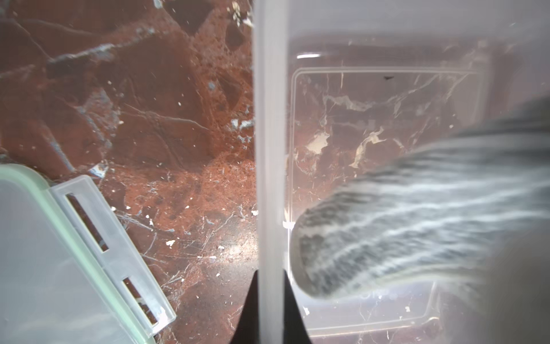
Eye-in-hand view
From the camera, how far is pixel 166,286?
~0.172 m
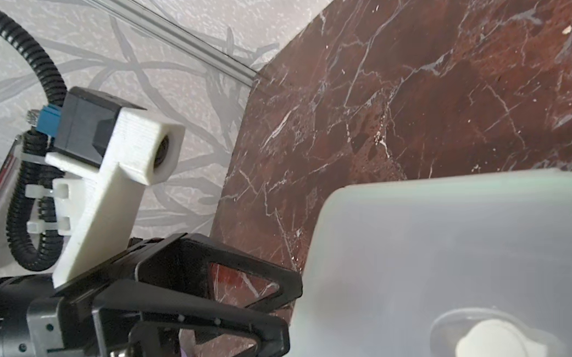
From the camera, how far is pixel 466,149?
~0.261 m
